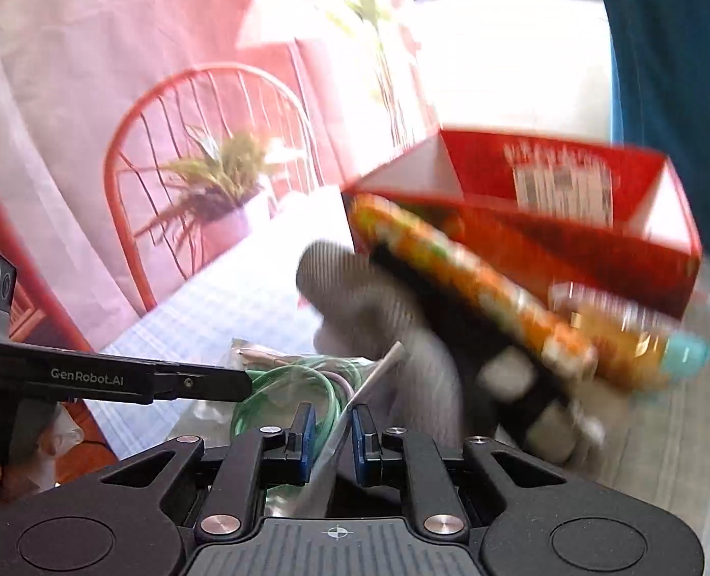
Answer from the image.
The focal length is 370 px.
Between the point at (263, 450) and the point at (491, 248), the nearer to the camera turns out to be the point at (263, 450).
Along the camera's viewing axis, the point at (20, 430) is five inches out.
In the comparison between the point at (60, 180) and the point at (363, 152), the closer to the camera is the point at (60, 180).
